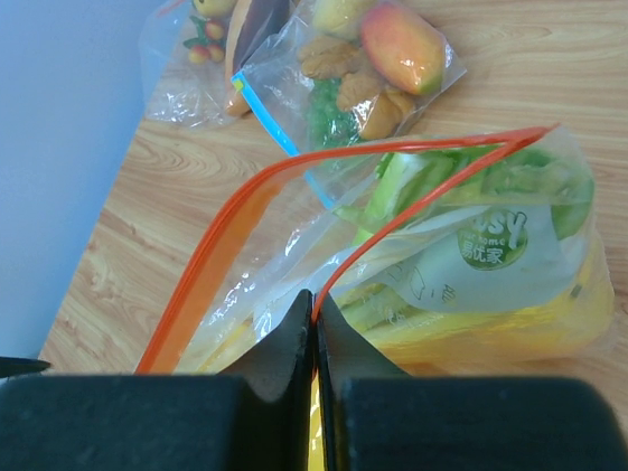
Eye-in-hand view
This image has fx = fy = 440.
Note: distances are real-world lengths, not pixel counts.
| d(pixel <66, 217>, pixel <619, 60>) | 73.7 centimeters. |
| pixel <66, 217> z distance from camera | 69.8 centimeters. |
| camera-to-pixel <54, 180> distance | 67.3 centimeters. |
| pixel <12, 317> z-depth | 67.7 centimeters. |
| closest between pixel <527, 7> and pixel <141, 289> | Pixel <527, 7>. |
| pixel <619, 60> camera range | 30.9 centimeters. |
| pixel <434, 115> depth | 38.6 centimeters. |
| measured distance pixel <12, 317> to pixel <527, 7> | 79.3 centimeters. |
